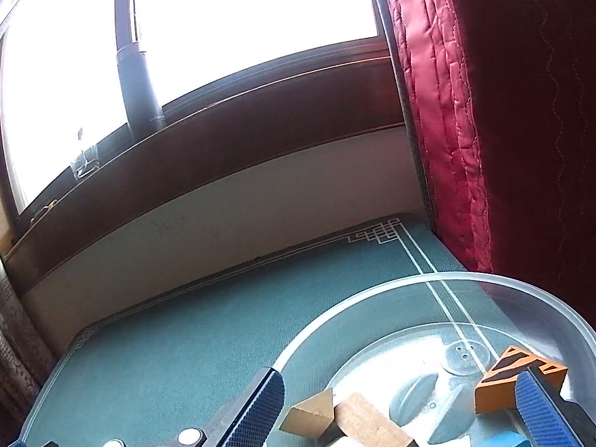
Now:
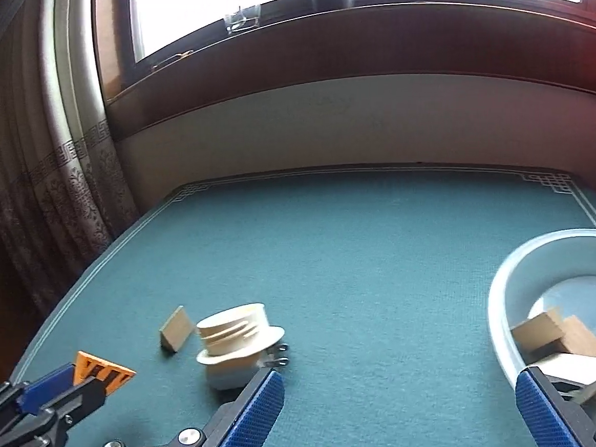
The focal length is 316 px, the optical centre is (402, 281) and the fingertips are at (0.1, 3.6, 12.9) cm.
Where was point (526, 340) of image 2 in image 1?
[303, 432]
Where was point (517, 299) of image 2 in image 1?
[312, 382]
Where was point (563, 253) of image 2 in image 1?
[366, 316]
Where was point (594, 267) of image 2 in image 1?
[407, 318]
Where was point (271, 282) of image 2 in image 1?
[136, 418]
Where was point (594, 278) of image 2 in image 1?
[407, 331]
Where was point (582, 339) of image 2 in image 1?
[361, 417]
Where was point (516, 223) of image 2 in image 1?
[329, 297]
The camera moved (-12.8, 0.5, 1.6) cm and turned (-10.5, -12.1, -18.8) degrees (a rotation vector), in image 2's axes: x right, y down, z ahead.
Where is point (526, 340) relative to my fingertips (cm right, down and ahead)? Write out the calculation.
Same point in image 1: (303, 432)
Lens distortion: too large to triangulate
Estimated depth ≈ 19.2 cm
Right of the camera ≈ 8.0 cm
Down from the camera ≈ 3.8 cm
From the fingertips = (right, down, depth) − fingertips = (8.0, 3.8, 19.2) − (0.1, 3.6, 12.9) = (7.9, 0.2, 6.3) cm
Between the fingers? no
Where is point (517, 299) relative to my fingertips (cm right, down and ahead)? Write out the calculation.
Same point in image 1: (312, 382)
Lens distortion: too large to triangulate
Estimated depth ≈ 22.4 cm
Right of the camera ≈ 8.6 cm
Down from the camera ≈ 1.3 cm
From the fingertips = (right, down, depth) − fingertips = (8.6, 1.3, 22.4) − (0.1, 3.6, 12.9) = (8.5, -2.3, 9.5) cm
Between the fingers? no
